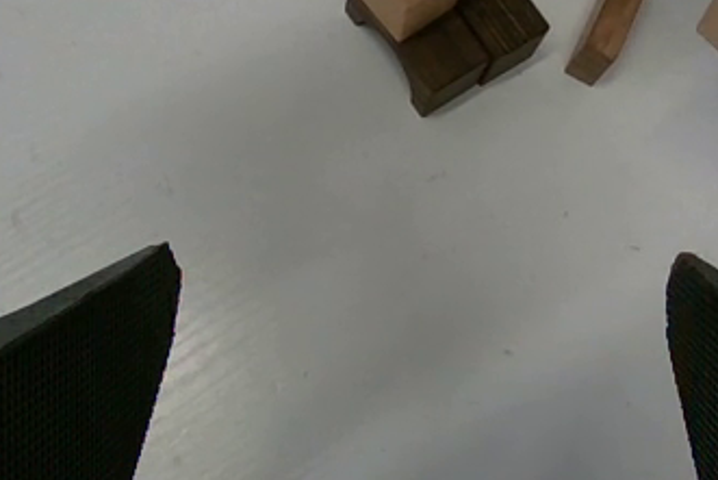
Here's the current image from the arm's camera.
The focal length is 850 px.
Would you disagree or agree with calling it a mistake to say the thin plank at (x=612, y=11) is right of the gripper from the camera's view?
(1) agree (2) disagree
(2) disagree
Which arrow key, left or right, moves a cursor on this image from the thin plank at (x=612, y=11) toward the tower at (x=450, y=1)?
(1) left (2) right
(1) left
